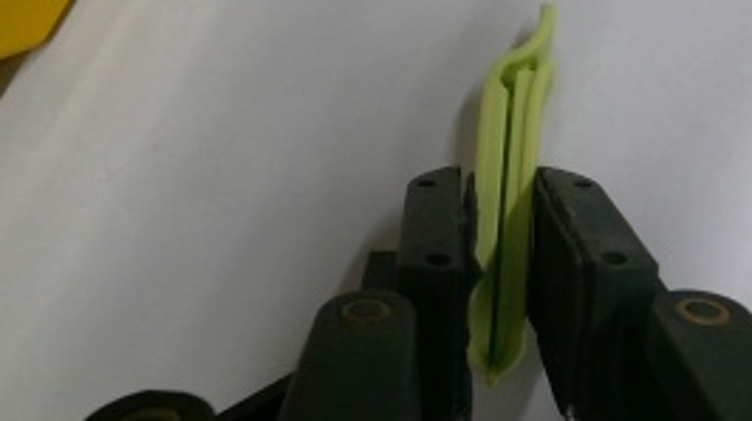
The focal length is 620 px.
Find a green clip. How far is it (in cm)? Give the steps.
Position in the image: (510, 207)
Endpoints: (486, 379), (520, 45)
Size in the image = sqrt((520 - 486)^2 + (379 - 45)^2) = 336 px
Actual size: about 5.5 cm
Distance = focal length * actual size / size in the image = 620 * 5.5 / 336 = 10.1 cm
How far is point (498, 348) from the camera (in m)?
0.098
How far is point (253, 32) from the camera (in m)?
0.127
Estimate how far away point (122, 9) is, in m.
0.130
